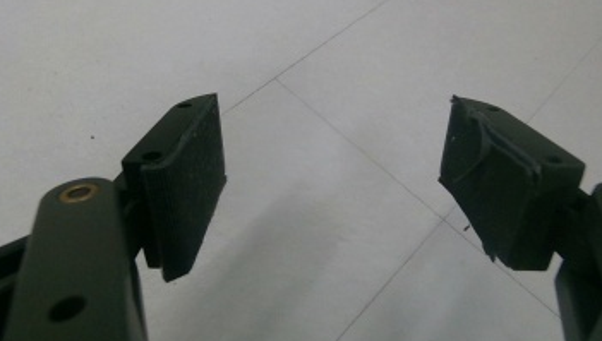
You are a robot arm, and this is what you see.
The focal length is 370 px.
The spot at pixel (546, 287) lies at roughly 13cm from the camera.
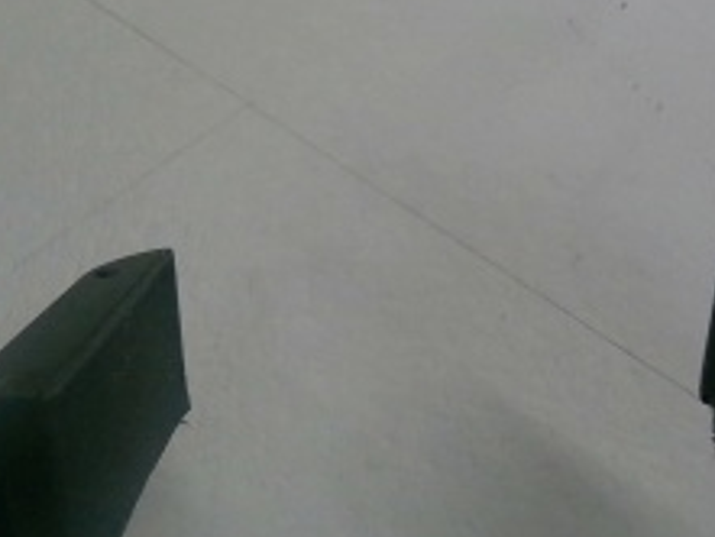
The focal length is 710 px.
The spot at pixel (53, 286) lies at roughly 15cm from the camera.
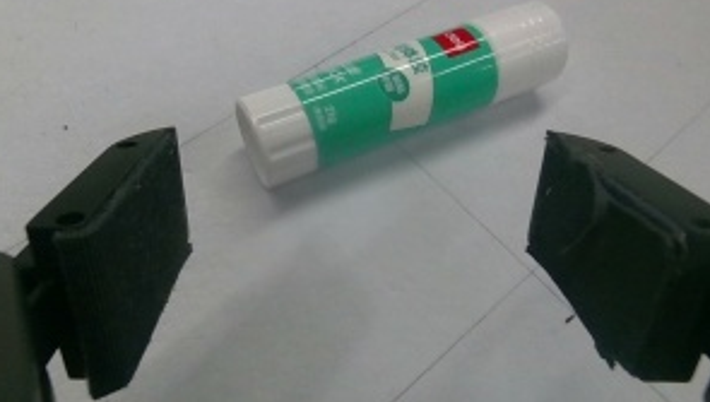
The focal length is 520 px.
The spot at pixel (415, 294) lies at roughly 14cm from the camera.
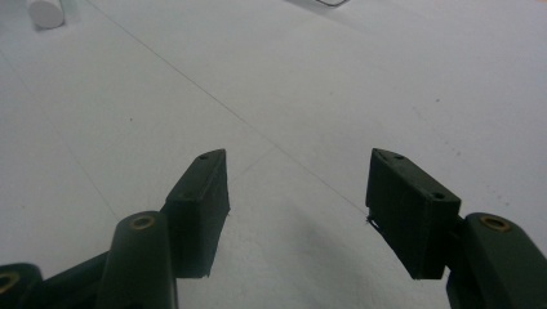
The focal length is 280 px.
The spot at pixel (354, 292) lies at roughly 12cm from the camera.
